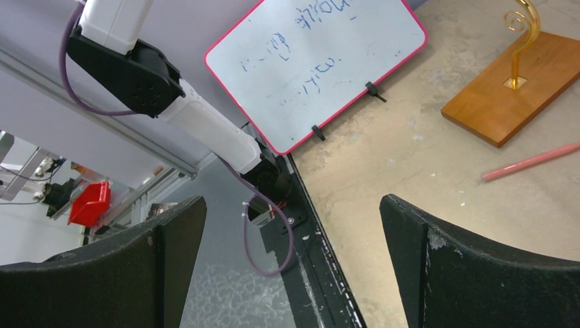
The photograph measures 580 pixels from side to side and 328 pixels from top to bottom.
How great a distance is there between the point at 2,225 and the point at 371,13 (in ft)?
9.407

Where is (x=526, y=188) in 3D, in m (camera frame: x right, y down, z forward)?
(0.344, 0.030, 0.436)

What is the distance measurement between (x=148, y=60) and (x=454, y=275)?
42.3cm

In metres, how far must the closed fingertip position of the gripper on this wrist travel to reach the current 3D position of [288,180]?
0.517

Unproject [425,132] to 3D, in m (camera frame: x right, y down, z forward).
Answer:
(0.249, -0.069, 0.567)

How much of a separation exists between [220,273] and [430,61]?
66.0cm

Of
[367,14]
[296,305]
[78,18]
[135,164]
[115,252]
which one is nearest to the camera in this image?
[115,252]

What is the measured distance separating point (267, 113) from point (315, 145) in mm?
136

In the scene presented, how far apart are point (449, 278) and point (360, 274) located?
1.506 feet

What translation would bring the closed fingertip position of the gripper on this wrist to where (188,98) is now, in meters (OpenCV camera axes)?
(-0.155, -0.118, 0.282)

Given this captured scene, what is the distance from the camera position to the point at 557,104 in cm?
46.6

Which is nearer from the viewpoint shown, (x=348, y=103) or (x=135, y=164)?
(x=348, y=103)

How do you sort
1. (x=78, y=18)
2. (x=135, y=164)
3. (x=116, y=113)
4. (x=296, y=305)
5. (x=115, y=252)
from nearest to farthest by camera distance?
(x=115, y=252)
(x=78, y=18)
(x=116, y=113)
(x=296, y=305)
(x=135, y=164)

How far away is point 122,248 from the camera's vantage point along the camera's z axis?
0.263 feet

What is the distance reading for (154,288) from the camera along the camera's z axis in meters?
0.095

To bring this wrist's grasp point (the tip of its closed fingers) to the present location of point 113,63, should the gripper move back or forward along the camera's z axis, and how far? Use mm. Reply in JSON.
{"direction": "forward", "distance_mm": 198}

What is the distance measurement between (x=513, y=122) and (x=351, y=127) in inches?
11.92

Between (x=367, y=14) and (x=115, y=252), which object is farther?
(x=367, y=14)

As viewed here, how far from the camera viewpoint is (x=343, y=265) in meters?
0.535

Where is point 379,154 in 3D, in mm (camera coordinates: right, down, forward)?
(170, -28, 600)

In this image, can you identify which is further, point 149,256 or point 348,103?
point 348,103

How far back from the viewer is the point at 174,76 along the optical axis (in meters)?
0.439

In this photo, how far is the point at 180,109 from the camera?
436 mm

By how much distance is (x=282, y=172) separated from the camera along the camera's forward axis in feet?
2.225

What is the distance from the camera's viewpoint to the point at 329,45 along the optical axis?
2.113ft

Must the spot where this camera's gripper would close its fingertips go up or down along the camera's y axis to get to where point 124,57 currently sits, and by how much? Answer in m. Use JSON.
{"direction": "up", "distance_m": 0.148}

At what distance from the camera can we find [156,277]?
9.7 cm
